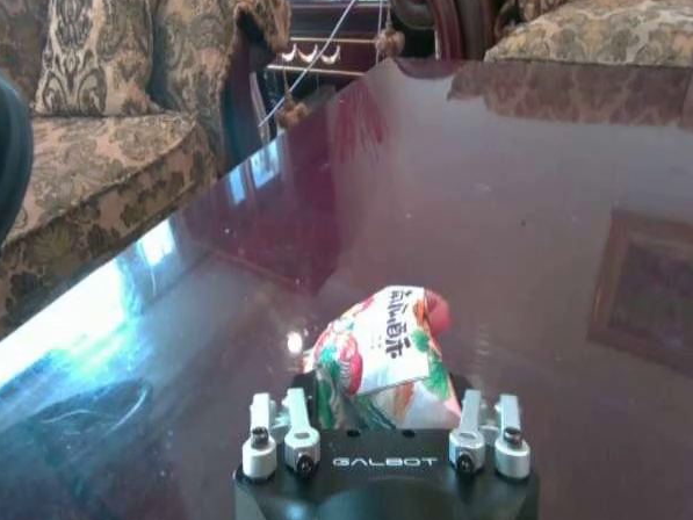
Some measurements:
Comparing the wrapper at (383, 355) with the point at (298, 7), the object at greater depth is the point at (298, 7).
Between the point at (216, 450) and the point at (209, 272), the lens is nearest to the point at (216, 450).
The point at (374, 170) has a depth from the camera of 457 millimeters.
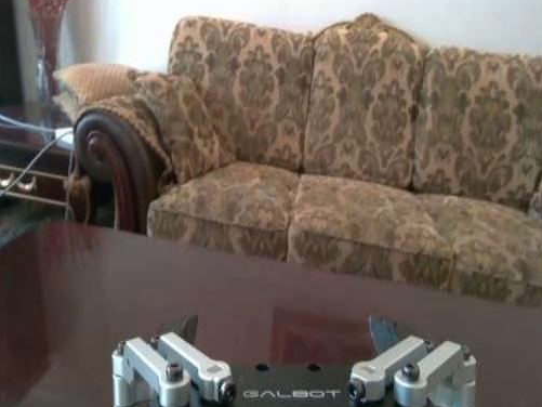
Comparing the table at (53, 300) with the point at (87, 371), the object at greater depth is the table at (53, 300).
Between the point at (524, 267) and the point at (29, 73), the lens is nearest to the point at (524, 267).
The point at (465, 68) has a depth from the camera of 1659 millimeters.
